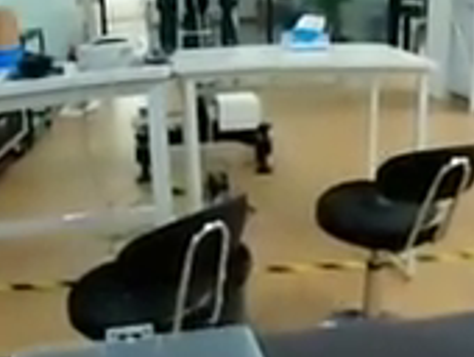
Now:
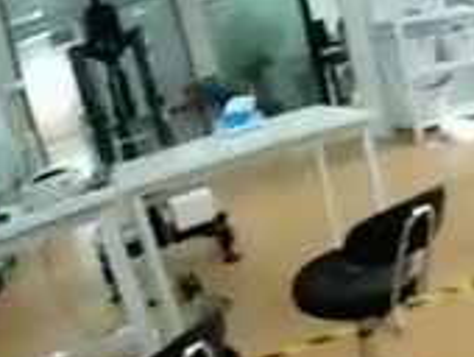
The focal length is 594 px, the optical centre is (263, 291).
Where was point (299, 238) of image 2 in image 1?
[334, 168]
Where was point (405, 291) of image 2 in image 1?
[423, 236]
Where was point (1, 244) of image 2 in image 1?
[48, 93]
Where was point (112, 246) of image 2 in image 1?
[155, 126]
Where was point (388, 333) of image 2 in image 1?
[396, 275]
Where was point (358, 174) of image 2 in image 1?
[406, 121]
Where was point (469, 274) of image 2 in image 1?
out of view
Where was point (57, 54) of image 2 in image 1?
out of view
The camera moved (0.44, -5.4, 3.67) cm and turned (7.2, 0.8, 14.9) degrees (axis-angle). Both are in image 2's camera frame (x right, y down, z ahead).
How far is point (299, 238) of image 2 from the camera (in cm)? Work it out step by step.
Same point in image 1: (334, 168)
Lens distortion: small
With the camera's turn undone = (334, 168) rotated by (-7.2, -0.8, -14.9) degrees = (301, 231)
Disparity in y = 231 - 238 = -7 px, too small to triangulate
Estimated depth ≈ 306.0 cm
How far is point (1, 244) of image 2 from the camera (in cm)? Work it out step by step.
Same point in image 1: (48, 93)
Lens distortion: too large to triangulate
Estimated depth ≈ 148.6 cm
